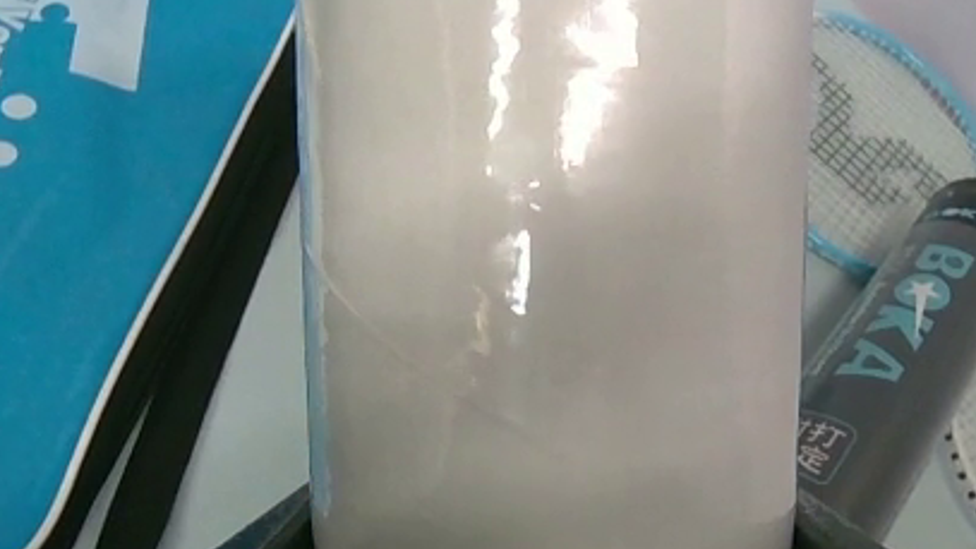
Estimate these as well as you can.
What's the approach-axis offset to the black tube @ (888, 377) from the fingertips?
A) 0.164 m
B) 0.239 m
A)
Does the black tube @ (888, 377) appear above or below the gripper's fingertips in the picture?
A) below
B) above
B)
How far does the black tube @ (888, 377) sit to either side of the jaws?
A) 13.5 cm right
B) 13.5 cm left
A)
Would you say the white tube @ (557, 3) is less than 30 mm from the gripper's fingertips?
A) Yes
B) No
B)
